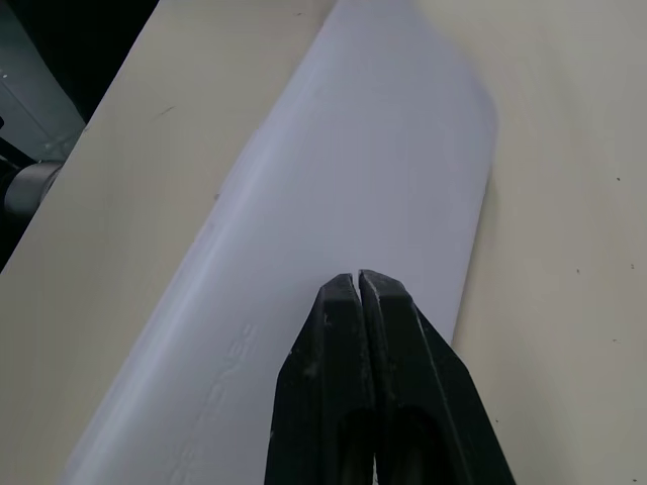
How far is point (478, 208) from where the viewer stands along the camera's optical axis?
0.151 m

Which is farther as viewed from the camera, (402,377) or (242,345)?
(242,345)

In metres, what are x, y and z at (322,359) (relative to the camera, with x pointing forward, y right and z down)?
(0.063, 0.000, 0.018)

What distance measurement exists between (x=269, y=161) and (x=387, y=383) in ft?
0.236

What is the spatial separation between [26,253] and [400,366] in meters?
0.191

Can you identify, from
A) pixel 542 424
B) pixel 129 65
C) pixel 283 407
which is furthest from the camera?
pixel 129 65

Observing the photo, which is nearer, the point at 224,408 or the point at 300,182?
the point at 224,408

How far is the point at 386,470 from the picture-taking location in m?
0.061

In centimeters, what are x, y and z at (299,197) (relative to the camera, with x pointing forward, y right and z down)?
(10.3, -0.5, -1.2)

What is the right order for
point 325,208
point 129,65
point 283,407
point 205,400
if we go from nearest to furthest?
point 283,407
point 205,400
point 325,208
point 129,65

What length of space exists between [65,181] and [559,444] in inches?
9.46

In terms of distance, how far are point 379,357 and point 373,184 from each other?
0.062m

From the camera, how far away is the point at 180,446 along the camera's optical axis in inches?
3.08

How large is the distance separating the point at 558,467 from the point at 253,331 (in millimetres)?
109

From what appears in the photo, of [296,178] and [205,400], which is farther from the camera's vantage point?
[296,178]

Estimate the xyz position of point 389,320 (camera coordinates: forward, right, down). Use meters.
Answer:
(0.069, 0.012, 0.013)

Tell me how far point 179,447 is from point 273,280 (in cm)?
3.9

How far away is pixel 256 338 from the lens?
85 millimetres

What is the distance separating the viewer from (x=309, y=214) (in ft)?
0.334

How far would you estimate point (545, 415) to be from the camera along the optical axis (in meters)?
0.128

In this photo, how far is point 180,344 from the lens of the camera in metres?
0.087

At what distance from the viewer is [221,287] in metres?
0.090

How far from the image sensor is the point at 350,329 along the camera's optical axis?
0.069m
